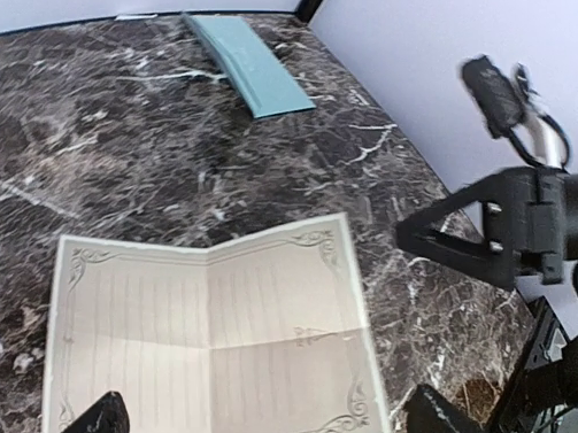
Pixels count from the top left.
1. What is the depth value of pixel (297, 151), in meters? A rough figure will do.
Estimated at 0.48 meters.
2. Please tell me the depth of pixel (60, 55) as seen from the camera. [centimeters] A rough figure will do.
Close to 38 centimeters.
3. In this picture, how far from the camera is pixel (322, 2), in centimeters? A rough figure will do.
73 centimeters or so.
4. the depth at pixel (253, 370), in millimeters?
286 millimeters.
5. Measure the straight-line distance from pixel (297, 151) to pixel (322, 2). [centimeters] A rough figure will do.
Just about 44 centimeters.
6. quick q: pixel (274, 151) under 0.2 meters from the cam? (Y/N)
N
